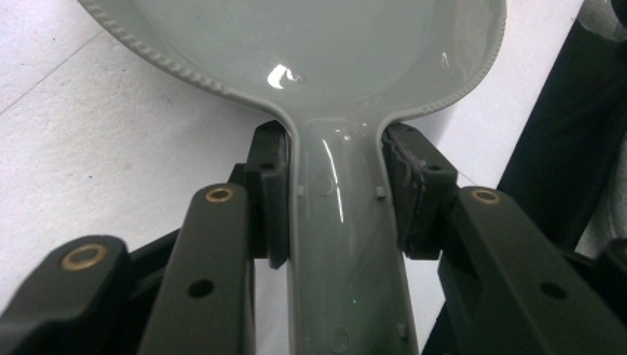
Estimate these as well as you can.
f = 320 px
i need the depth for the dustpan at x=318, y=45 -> 134 mm
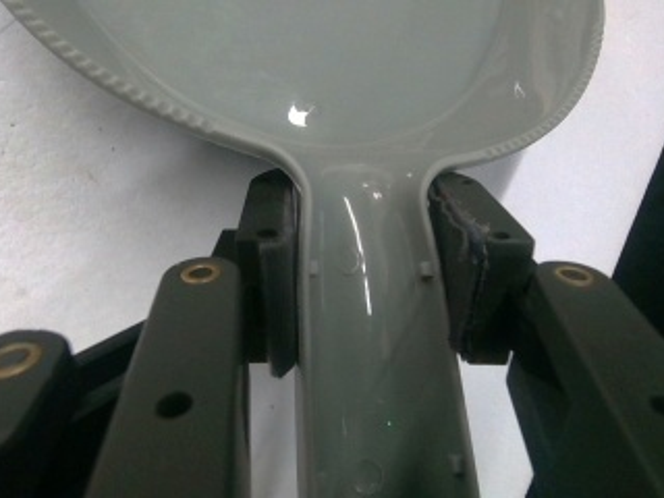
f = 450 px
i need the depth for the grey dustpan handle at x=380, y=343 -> 87 mm
